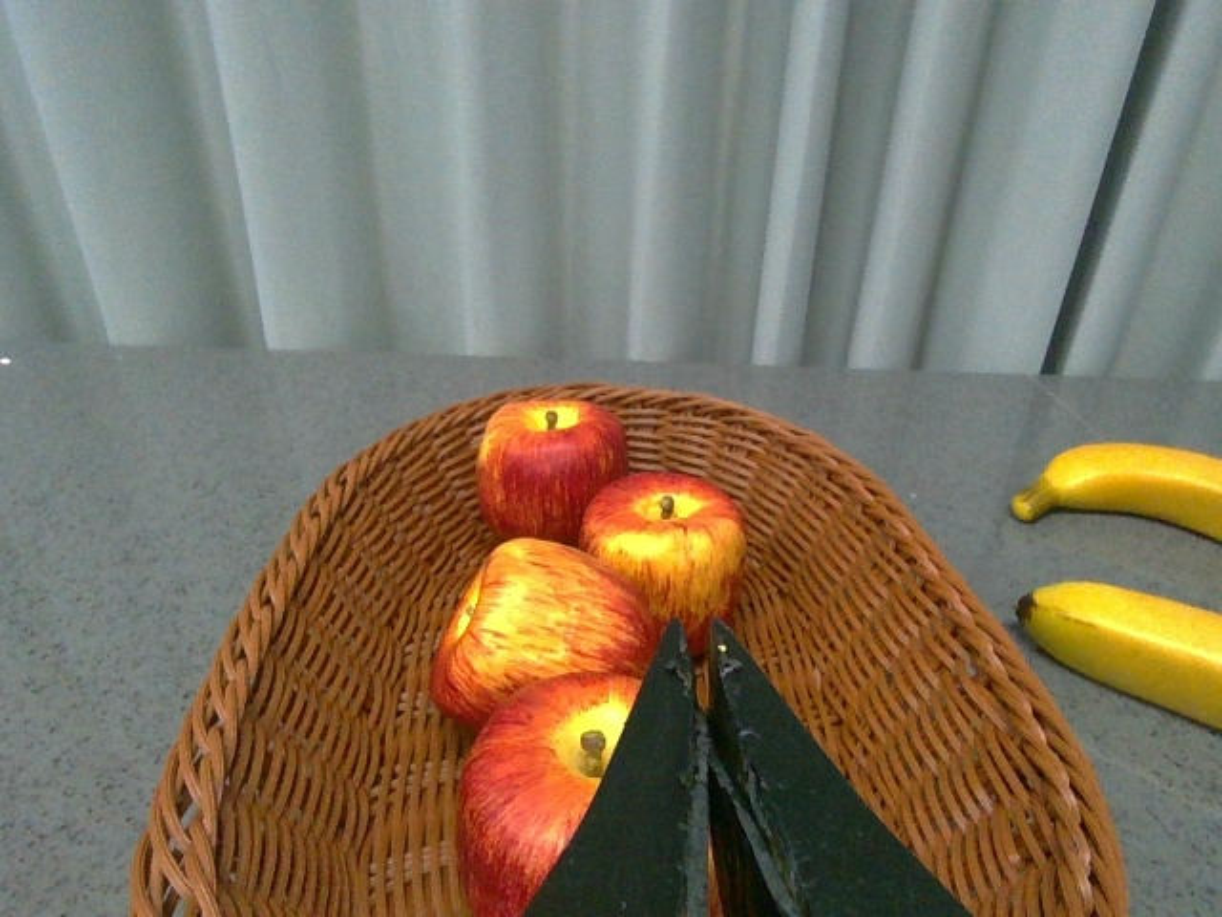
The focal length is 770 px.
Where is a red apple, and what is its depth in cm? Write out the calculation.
Location: (545, 610)
Endpoints: (438, 652), (636, 588)
Size in pixels = √((636 - 438)² + (652 - 588)²) = 208 px
Physical size ≈ 6.6 cm
Distance from the camera = focal length · physical size / size in pixels = 770 · 6.6 / 208 = 24.4 cm
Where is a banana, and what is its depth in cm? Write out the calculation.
Location: (1148, 644)
Endpoints: (1112, 685), (1147, 594)
Size in pixels = √((1147 - 1112)² + (685 - 594)²) = 97 px
Physical size ≈ 4.0 cm
Distance from the camera = focal length · physical size / size in pixels = 770 · 4.0 / 97 = 31.8 cm
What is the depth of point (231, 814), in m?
0.188
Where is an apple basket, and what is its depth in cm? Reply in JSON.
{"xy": [308, 793], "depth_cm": 22.2}
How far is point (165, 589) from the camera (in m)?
0.357
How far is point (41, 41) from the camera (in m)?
0.524
